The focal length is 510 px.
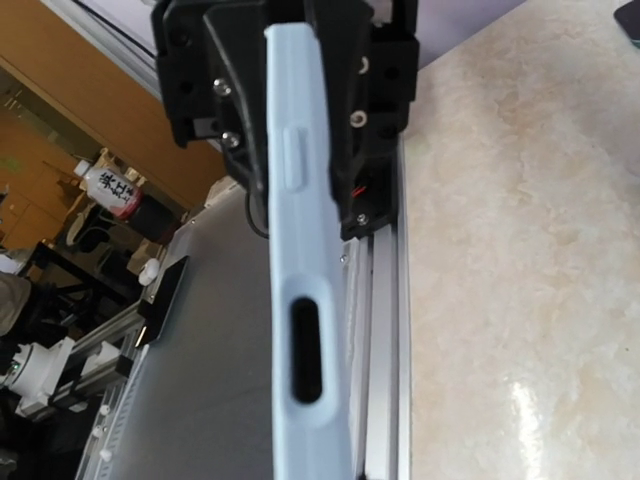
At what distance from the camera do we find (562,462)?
0.26 meters

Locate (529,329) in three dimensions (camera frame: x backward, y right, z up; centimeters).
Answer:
(-33.1, 14.7, -6.1)

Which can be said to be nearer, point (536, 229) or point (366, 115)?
point (366, 115)

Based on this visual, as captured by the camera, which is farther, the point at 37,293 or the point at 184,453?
the point at 37,293

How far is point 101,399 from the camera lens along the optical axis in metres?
0.81

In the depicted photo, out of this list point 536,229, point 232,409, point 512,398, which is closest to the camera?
point 512,398

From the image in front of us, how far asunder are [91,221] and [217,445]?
2.98m

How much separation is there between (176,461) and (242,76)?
0.50 m

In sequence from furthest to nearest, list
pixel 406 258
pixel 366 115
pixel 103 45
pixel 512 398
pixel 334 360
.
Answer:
pixel 103 45
pixel 406 258
pixel 512 398
pixel 366 115
pixel 334 360

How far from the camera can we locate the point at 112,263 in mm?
3255

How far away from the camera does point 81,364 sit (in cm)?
90.4

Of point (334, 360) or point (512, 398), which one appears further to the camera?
point (512, 398)

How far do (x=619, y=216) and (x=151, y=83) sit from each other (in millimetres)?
670

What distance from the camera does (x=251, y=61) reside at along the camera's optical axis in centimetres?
14.6

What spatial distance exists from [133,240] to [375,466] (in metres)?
3.21

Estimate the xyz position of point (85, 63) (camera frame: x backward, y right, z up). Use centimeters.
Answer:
(-142.2, -69.5, 53.6)

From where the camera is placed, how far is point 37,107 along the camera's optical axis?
196.40 inches

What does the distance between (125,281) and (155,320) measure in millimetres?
2699

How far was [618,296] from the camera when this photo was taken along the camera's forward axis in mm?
296

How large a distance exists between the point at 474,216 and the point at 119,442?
54.9 cm

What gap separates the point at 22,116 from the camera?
4.95 meters

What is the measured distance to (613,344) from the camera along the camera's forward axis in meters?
0.28

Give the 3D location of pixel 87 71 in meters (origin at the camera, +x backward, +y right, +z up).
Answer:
(-1.436, -0.693, 0.515)
